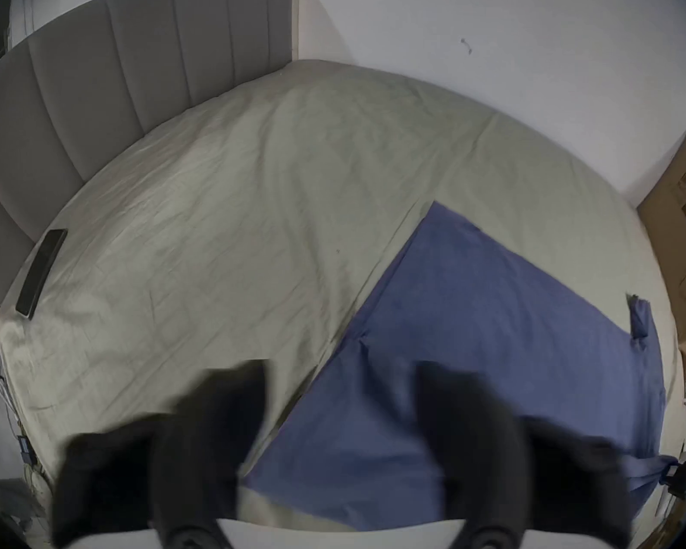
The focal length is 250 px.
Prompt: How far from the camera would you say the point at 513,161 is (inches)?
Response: 14.7 inches.

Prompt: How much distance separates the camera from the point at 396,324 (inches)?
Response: 7.8 inches.

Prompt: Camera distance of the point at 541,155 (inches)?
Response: 16.7 inches.

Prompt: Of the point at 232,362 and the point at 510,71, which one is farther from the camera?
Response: The point at 510,71.

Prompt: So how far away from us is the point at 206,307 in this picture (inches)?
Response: 7.6 inches.

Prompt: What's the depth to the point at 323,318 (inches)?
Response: 7.8 inches.

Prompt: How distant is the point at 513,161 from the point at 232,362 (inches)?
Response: 21.7 inches.

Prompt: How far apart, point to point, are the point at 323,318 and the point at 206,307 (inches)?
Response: 4.1 inches.

